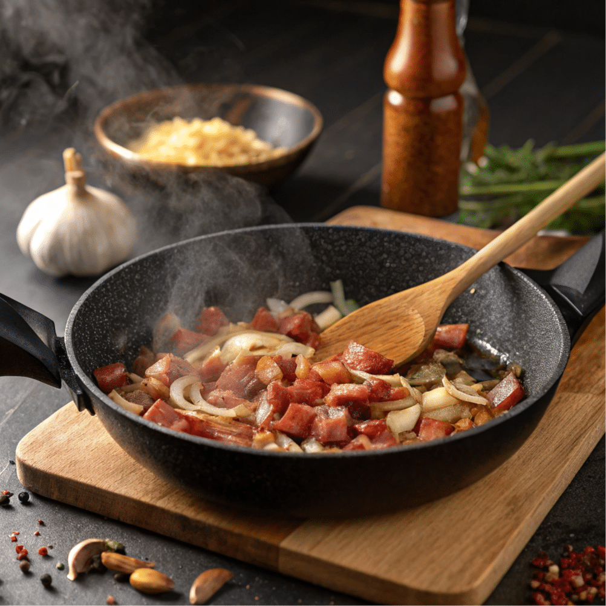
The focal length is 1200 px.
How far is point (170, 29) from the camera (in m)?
1.108
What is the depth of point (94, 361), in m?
0.579
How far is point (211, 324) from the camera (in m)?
0.621
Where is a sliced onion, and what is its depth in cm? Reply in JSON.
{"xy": [216, 409], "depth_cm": 54.6}
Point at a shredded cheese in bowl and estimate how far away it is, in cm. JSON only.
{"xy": [203, 143], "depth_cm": 75.8}
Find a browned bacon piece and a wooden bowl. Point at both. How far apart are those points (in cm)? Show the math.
Browned bacon piece: at (170, 369), depth ≈ 56.5 cm
Wooden bowl: at (205, 105), depth ≈ 84.7 cm
Gap across the image ≈ 17.1 cm
Depth gap = 84.7 − 56.5 = 28.2 cm
Distance = √(gap across the image² + depth gap²) = √(17.1² + 28.2²) = 33.0 cm
